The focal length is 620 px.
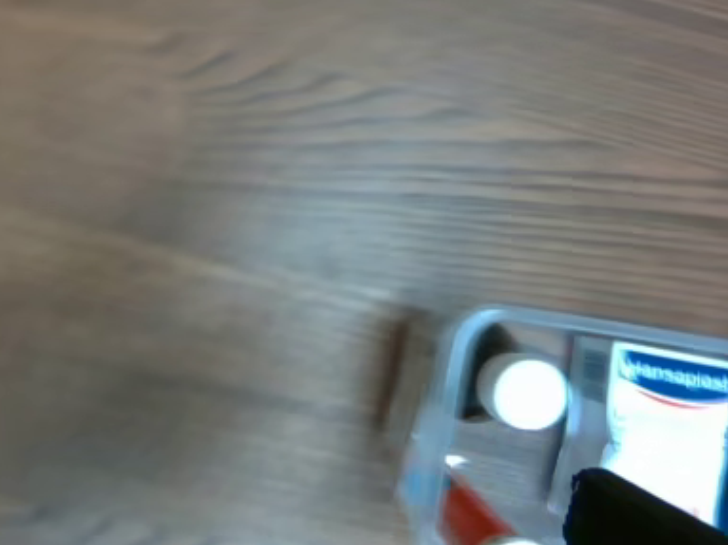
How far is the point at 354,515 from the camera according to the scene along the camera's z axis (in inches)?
14.62

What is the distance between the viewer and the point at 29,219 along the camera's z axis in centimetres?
32.6

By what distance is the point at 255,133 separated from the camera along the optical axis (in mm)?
354

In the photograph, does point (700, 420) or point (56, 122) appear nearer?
point (56, 122)

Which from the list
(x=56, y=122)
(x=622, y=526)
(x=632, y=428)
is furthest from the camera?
(x=632, y=428)

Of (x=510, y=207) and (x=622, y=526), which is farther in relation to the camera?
(x=510, y=207)

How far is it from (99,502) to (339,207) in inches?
8.69

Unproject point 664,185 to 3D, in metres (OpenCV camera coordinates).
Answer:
(0.183, -0.054, 0.412)

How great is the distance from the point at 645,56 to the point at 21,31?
0.373 m

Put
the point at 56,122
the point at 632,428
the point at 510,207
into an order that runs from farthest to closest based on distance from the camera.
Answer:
1. the point at 510,207
2. the point at 632,428
3. the point at 56,122

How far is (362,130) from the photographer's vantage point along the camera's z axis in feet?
1.207

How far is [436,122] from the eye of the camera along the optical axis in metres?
0.378

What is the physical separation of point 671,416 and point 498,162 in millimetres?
170

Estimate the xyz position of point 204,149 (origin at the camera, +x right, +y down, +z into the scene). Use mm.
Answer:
(-92, -71, 347)

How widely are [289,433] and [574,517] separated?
0.913 feet

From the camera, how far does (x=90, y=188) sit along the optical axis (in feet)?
1.093

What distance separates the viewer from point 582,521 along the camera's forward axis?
98 mm

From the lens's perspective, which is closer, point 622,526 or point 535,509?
point 622,526

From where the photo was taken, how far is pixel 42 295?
32.8 cm

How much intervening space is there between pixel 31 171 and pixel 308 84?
167mm

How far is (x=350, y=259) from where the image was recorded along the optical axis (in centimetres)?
36.8

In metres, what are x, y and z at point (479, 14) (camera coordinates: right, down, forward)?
(0.068, -0.155, 0.383)

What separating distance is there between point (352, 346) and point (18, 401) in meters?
0.196
